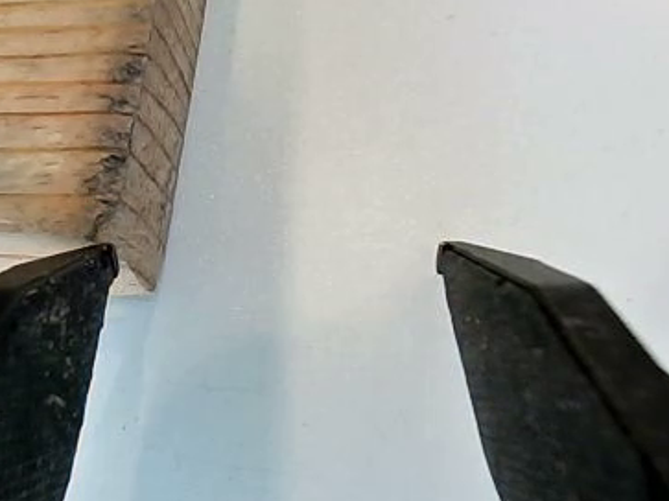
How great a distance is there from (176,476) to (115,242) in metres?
0.048

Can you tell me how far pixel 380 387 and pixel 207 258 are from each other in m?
0.047

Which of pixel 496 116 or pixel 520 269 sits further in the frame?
pixel 496 116

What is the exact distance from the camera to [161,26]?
12.1 cm

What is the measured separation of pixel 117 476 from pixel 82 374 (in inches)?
1.47

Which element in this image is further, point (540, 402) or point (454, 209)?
point (454, 209)

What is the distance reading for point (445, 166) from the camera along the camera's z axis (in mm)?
135

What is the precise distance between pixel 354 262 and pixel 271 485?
4.8 cm

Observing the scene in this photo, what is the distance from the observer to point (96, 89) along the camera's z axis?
106 millimetres

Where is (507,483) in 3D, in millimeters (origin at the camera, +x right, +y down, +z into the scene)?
(22, 31, 80)

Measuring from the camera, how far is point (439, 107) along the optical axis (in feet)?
0.464

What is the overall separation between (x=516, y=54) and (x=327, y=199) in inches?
2.49

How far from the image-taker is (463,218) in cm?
13.0

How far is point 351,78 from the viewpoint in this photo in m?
0.145

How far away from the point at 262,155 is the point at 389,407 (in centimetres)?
6.5

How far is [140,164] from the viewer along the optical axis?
10.9 centimetres

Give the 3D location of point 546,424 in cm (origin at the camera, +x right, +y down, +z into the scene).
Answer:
(2.4, 2.0, 7.1)

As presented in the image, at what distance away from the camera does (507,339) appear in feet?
0.262

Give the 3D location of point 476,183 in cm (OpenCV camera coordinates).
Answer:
(3.2, -1.6, 13.3)

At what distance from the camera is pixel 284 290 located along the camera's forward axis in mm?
123
